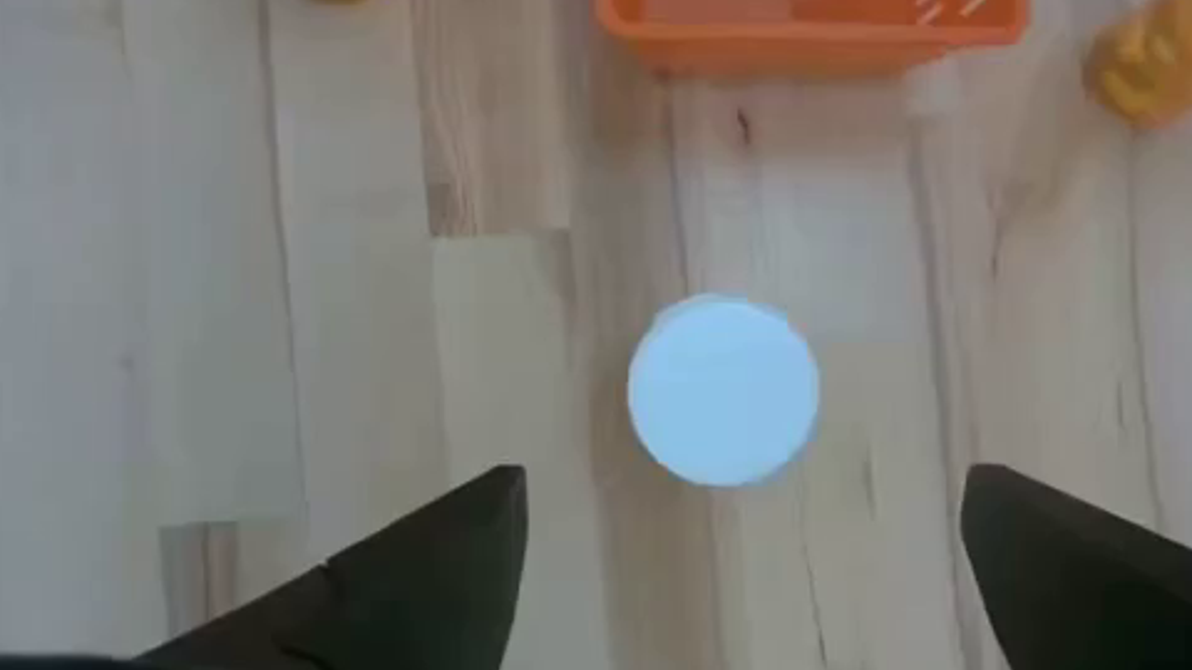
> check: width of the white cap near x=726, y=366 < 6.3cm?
Yes
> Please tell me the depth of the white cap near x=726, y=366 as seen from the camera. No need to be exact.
19cm
